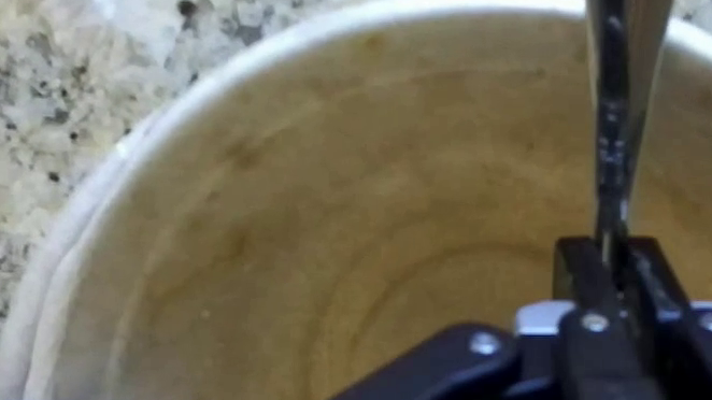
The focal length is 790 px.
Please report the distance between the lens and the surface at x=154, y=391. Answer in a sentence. I'd estimate 19.7 cm.
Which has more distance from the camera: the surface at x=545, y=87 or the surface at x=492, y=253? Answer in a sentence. I think the surface at x=492, y=253.
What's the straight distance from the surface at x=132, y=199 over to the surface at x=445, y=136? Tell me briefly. 7.2 cm
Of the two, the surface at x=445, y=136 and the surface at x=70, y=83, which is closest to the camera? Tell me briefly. Going with the surface at x=445, y=136.
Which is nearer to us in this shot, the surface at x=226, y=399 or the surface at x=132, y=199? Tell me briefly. The surface at x=132, y=199, it seems.
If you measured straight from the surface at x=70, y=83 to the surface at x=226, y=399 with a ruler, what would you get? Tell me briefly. 9.9 cm
